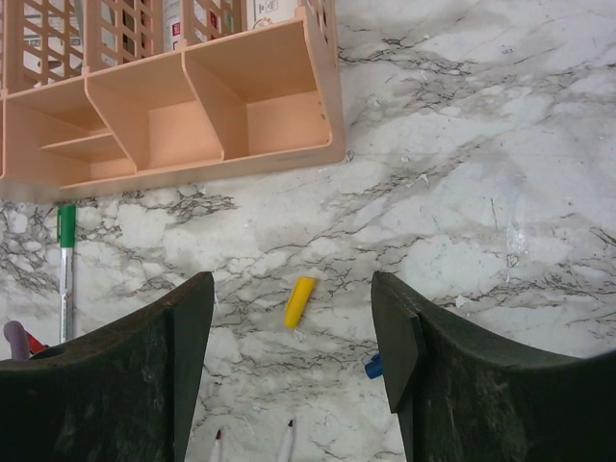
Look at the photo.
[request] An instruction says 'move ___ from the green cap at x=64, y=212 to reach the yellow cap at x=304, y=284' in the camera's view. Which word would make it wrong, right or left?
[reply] left
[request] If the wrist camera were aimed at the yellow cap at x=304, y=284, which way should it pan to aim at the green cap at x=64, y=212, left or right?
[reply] left
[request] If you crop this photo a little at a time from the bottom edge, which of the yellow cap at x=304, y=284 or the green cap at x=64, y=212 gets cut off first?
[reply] the yellow cap
